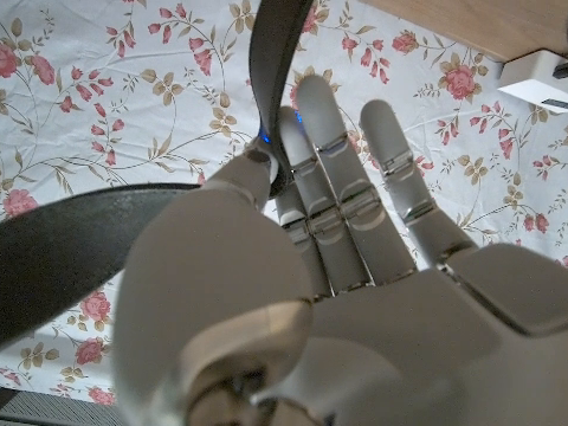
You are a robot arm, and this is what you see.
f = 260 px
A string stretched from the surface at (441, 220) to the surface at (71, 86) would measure 59 centimetres.
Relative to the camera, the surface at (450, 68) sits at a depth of 40 centimetres.
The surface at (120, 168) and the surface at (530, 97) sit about 67 centimetres from each other.
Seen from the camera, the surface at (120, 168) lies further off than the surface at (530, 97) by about 11 centimetres.
